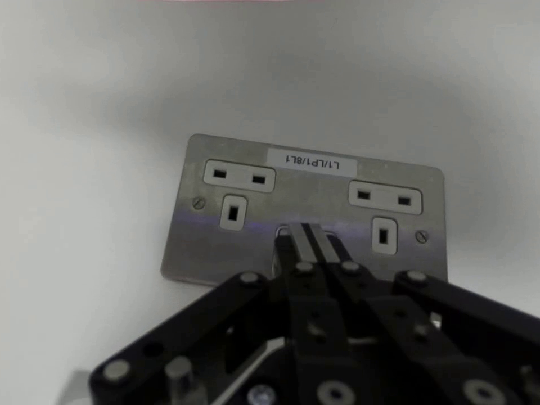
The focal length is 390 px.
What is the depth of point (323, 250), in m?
0.144
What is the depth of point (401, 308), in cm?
9.9
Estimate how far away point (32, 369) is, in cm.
18.2
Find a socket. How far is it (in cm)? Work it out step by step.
Location: (313, 190)
Endpoints: (174, 205), (446, 244)
Apparent size = sqrt((446 - 174)^2 + (244 - 205)^2) = 275 px
True size ≈ 14.6 cm
Distance from the camera = focal length * true size / apparent size = 390 * 14.6 / 275 = 20.7 cm
